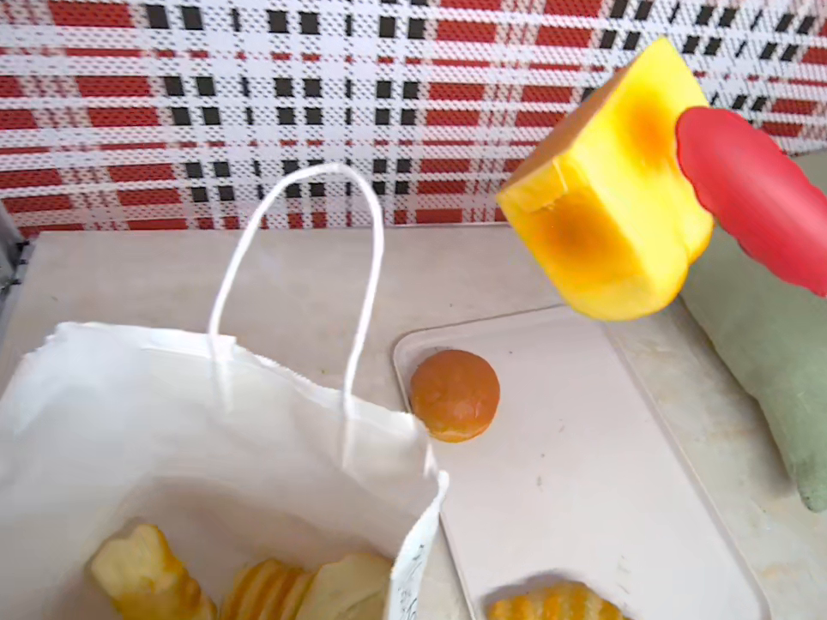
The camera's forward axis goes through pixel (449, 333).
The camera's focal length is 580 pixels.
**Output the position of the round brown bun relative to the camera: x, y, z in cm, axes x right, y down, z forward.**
(-0.5, 4.4, 57.6)

